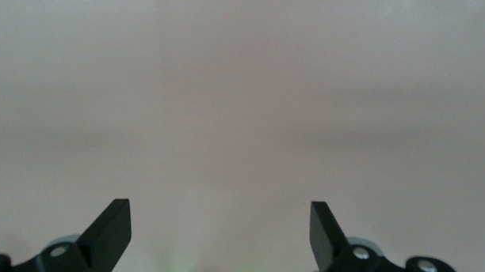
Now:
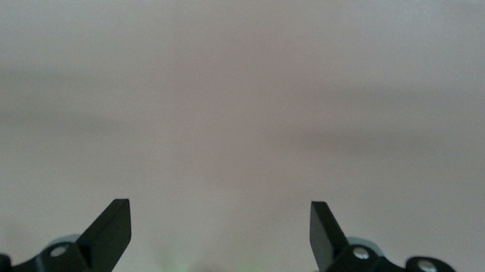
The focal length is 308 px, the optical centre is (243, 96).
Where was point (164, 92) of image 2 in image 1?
[153, 98]
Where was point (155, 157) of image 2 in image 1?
[148, 162]
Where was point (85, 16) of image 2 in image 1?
[72, 27]
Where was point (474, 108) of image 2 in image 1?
[460, 98]
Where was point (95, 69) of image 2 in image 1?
[84, 79]
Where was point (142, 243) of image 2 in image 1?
[140, 248]
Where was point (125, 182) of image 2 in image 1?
[120, 188]
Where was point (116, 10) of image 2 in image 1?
[101, 20]
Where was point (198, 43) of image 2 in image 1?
[183, 48]
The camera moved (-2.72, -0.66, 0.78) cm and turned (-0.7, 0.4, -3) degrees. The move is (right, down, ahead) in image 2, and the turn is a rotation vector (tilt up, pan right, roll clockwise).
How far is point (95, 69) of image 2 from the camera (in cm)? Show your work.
Match in image 1: (84, 79)
Lens distortion: small
Corrected for the turn = (84, 79) rotated by (0.7, -0.4, 3) degrees = (82, 67)
Disparity in x = 82 - 95 = -13 px
Pixels from centre = 82 - 243 = -161 px
Depth = (focal length · move right - pixels from centre · move ahead) / disparity = (308 · (-2.72) - (-161) · 0.78) / (-13) = (-837.76 - (-125.58)) / (-13) = -712.18 / (-13) = 54.8 cm
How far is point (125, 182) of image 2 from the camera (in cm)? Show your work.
Match in image 1: (120, 188)
Lens distortion: small
Corrected for the turn = (120, 188) rotated by (0.7, -0.4, 3) degrees = (113, 178)
Disparity in x = 113 - 125 = -12 px
Pixels from centre = 113 - 243 = -130 px
Depth = (focal length · move right - pixels from centre · move ahead) / disparity = (308 · (-2.72) - (-130) · 0.78) / (-12) = (-837.76 - (-101.4)) / (-12) = -736.36 / (-12) = 61.4 cm
